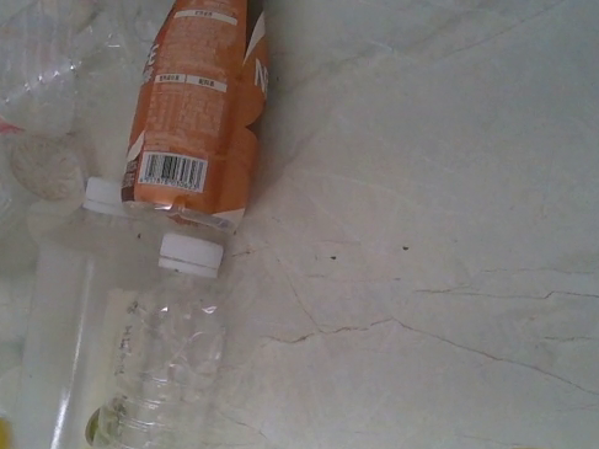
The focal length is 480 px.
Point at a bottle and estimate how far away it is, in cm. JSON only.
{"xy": [123, 348], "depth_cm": 28.5}
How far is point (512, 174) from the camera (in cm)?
18.5
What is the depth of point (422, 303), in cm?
20.6
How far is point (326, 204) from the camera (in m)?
0.229
